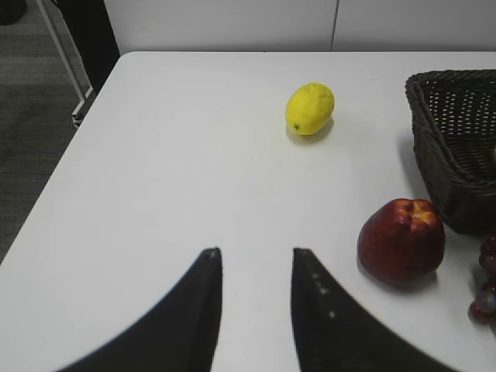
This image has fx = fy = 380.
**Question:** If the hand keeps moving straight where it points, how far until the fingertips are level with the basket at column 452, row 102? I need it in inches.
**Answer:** 13.6 in ahead.

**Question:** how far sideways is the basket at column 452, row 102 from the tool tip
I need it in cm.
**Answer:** That's 23.1 cm to the right.

